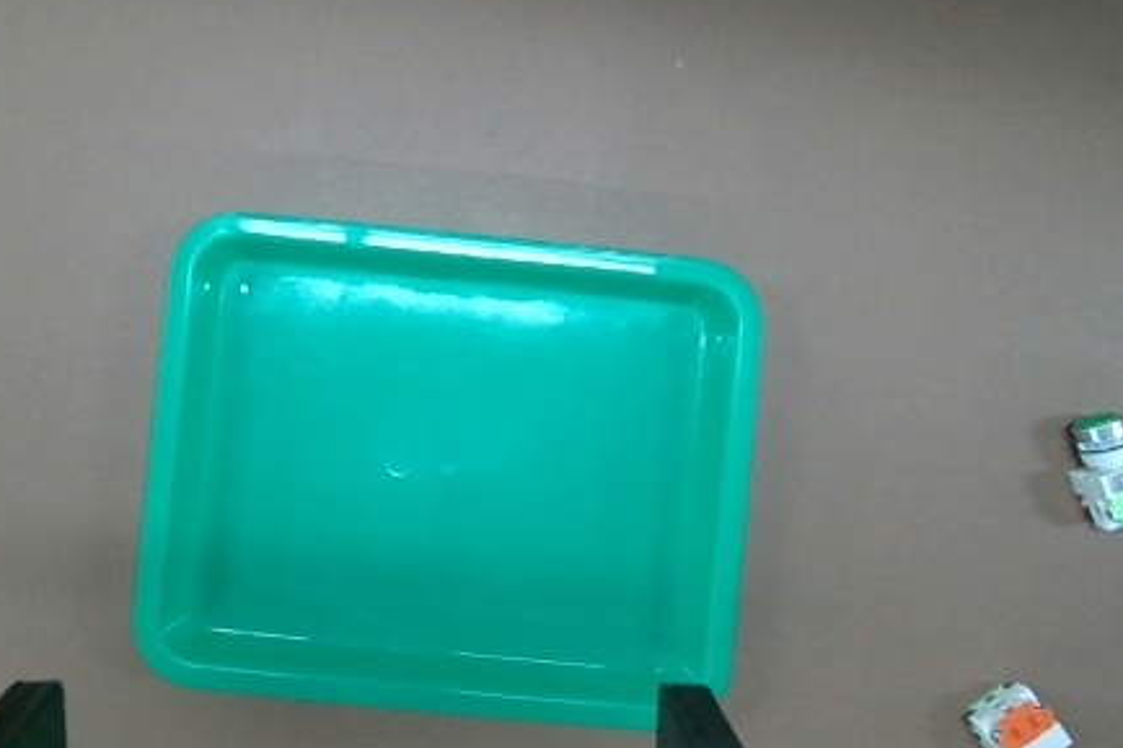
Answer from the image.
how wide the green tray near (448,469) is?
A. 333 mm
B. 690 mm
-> A
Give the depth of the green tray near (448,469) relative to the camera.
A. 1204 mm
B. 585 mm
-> B
